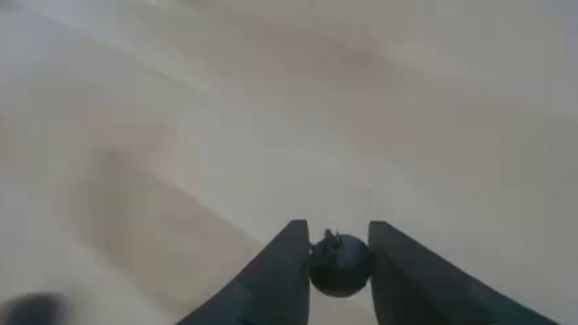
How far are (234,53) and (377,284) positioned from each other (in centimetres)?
16.7

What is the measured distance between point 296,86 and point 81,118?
0.465 feet

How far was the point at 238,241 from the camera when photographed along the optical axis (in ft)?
0.626

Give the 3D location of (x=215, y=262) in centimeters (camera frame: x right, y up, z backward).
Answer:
(-3.2, -4.4, -19.1)

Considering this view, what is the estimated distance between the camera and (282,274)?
72 millimetres

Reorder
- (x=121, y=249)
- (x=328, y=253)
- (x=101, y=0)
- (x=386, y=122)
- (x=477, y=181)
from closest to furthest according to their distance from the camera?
(x=328, y=253), (x=477, y=181), (x=386, y=122), (x=121, y=249), (x=101, y=0)

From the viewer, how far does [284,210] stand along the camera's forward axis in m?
0.187

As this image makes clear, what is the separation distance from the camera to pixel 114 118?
0.256 metres

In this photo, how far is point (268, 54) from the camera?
22.5cm

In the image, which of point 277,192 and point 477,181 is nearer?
point 477,181

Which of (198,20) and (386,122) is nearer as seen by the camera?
(386,122)

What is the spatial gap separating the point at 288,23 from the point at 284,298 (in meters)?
0.186

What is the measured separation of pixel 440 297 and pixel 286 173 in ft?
0.415

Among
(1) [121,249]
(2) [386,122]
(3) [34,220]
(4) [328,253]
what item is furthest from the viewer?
(3) [34,220]

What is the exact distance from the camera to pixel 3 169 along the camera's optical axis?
11.12 inches

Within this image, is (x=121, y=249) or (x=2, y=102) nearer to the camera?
(x=121, y=249)

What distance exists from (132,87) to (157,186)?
0.071m

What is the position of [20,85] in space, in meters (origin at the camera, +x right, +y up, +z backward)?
(-0.186, 0.053, -0.311)

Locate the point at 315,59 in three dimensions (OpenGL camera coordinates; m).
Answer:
(0.013, 0.049, -0.211)

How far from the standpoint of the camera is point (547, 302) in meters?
0.134

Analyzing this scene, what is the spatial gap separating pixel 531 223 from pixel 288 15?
153 mm

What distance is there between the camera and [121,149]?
0.244 meters

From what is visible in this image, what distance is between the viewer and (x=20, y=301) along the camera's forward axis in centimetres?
21.9
